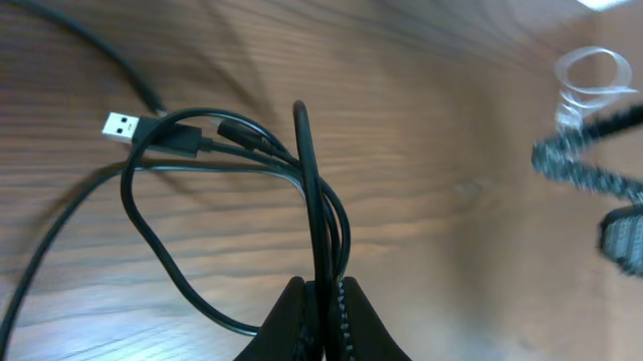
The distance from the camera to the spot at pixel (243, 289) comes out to 22.1 centimetres.
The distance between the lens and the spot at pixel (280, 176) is 23.9 centimetres.
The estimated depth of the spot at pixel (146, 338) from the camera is 18.6 centimetres.
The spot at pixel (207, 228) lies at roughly 20.7 centimetres from the camera.
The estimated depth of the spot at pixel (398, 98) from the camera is 31.3 centimetres.
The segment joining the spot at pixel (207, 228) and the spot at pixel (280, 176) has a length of 6.2 centimetres.
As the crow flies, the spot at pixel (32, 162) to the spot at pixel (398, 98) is 27.4 centimetres.
